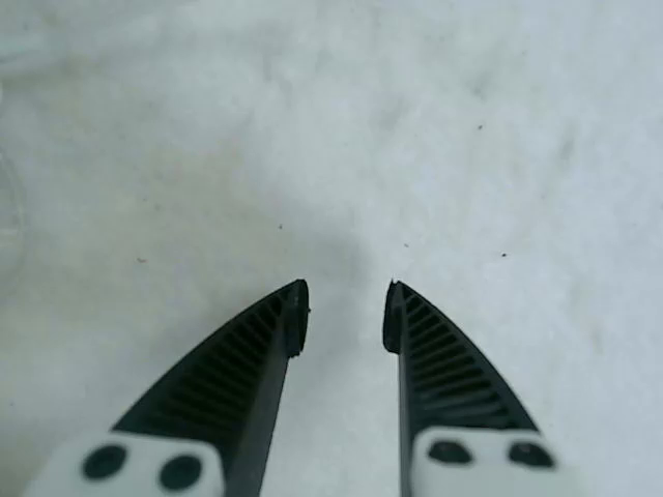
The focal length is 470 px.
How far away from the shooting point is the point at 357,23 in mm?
169

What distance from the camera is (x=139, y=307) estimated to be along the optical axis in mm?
167

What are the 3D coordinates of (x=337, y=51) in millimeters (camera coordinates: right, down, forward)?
(-1, -71, 168)

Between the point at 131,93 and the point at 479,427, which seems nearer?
the point at 479,427

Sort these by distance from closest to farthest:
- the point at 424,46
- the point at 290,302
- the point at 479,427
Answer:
1. the point at 479,427
2. the point at 290,302
3. the point at 424,46

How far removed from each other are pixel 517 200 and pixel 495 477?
0.14 m

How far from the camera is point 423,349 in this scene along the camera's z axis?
108 mm

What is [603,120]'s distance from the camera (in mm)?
190

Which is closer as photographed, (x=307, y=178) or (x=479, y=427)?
(x=479, y=427)

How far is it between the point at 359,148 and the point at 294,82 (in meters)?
0.03

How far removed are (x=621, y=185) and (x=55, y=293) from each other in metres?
0.22

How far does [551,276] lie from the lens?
0.19 metres

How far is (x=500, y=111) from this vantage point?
183 millimetres

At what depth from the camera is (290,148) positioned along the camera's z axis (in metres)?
0.17

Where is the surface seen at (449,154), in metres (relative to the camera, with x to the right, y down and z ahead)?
(0.042, -0.036, 0.181)

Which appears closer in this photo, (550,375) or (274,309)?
(274,309)

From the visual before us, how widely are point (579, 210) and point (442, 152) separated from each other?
0.207ft

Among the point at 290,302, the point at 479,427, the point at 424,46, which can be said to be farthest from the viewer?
the point at 424,46

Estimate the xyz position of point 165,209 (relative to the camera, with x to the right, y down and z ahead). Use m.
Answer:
(-0.062, -0.014, 0.165)

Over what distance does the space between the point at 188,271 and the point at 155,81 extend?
66mm

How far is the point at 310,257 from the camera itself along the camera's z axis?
0.572 feet

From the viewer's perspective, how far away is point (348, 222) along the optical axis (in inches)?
6.92

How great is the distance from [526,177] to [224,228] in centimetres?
12.0
